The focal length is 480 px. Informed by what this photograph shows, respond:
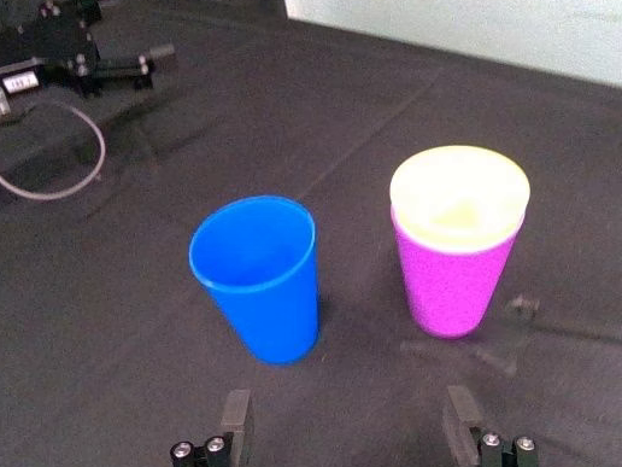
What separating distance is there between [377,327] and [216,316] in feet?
0.34

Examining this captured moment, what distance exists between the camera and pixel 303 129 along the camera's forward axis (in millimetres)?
455

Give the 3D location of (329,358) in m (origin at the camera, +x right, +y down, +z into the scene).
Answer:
(0.011, 0.073, 0.275)

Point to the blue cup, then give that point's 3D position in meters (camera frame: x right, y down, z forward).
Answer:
(259,272), at (-0.031, 0.023, 0.286)

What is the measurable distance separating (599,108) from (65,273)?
0.46 metres

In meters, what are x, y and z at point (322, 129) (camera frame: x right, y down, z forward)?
(0.011, -0.097, 0.451)

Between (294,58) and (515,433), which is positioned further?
(294,58)

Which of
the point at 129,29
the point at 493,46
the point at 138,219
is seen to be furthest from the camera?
the point at 493,46

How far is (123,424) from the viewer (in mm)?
264

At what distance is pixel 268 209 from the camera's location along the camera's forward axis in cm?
25.9

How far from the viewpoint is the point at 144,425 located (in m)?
0.26

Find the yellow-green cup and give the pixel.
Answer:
(458, 196)

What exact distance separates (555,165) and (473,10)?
0.50 metres

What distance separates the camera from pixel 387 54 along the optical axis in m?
0.54

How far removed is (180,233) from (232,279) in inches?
4.74

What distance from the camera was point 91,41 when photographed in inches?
14.23

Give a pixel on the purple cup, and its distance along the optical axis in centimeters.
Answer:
(453, 291), 23.5 centimeters

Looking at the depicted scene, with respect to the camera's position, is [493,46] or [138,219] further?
[493,46]

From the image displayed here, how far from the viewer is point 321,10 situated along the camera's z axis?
0.98 m

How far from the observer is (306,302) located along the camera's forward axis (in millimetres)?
244
